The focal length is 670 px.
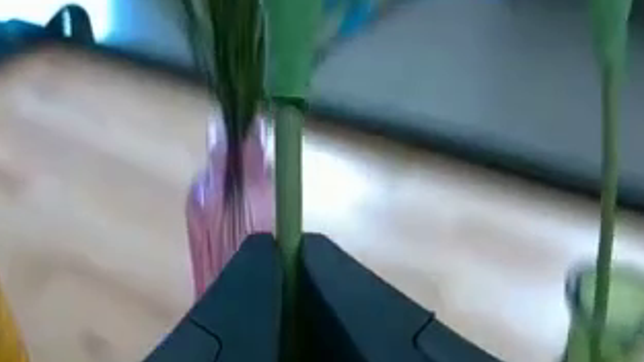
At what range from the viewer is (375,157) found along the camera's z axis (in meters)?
0.55

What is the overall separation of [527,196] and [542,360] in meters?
0.15

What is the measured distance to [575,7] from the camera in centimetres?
297.5

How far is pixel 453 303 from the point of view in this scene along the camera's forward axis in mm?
419

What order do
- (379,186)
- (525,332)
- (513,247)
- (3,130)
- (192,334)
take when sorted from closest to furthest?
(192,334), (525,332), (513,247), (379,186), (3,130)

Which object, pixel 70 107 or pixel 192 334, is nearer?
pixel 192 334

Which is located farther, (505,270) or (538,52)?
(538,52)

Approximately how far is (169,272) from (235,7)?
0.715 feet

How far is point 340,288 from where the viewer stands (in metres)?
0.09

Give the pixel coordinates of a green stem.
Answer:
(284, 182)

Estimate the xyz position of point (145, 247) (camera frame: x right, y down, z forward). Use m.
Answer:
(-0.125, 0.047, 0.460)

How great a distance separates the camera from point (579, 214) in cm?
48.5

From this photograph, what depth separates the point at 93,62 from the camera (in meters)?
0.70

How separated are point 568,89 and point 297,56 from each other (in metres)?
2.46

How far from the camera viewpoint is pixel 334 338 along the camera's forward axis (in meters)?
0.08

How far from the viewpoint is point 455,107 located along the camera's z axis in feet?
7.64

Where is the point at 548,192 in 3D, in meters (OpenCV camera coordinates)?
(0.160, 0.008, 0.506)

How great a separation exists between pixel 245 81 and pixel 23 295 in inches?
9.16
